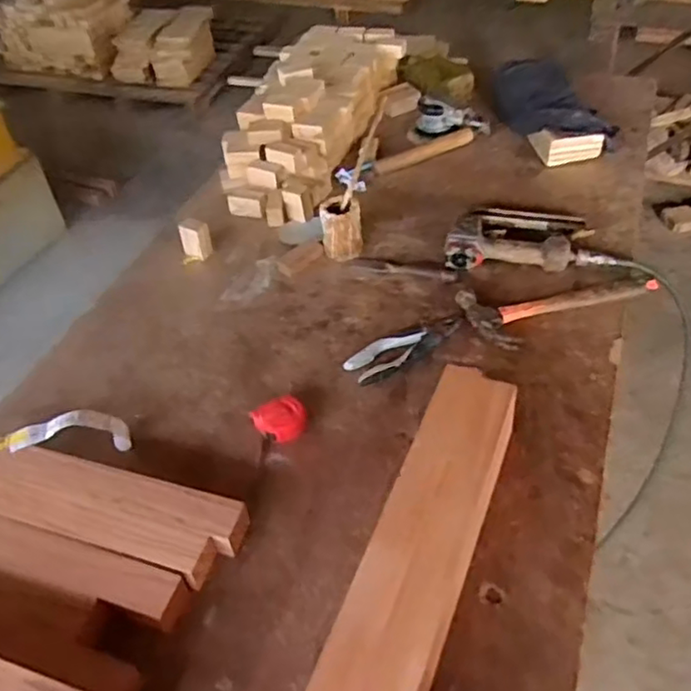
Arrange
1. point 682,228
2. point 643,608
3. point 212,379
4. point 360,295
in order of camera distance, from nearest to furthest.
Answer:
point 212,379 → point 360,295 → point 643,608 → point 682,228

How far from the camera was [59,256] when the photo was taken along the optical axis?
2286mm

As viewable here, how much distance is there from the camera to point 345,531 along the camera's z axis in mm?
775

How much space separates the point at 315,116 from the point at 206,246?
13.58 inches

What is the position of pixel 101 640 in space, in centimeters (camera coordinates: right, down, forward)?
(-24.7, 30.0, 66.7)

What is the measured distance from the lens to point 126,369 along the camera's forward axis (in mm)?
975

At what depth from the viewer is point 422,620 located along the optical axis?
2.014ft

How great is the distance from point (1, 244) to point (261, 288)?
4.735 feet

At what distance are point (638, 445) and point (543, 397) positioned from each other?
1207mm

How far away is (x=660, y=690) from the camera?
1328 mm

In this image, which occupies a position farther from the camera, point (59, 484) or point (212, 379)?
point (212, 379)

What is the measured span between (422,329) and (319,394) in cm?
18.2

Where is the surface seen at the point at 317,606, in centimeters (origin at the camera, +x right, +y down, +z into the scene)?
(-3.1, 28.7, 72.2)

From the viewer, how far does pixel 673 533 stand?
61.22 inches

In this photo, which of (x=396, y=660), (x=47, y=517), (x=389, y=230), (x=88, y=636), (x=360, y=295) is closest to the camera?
(x=396, y=660)

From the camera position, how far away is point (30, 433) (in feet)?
2.735

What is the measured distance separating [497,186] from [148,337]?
0.699m

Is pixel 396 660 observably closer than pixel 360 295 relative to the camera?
Yes

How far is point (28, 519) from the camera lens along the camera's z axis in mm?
762

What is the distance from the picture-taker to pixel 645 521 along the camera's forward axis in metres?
1.588

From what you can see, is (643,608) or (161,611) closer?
(161,611)

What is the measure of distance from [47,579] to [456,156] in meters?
1.017

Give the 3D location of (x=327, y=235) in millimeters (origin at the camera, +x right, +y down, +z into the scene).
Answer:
(-30, -184, 1094)
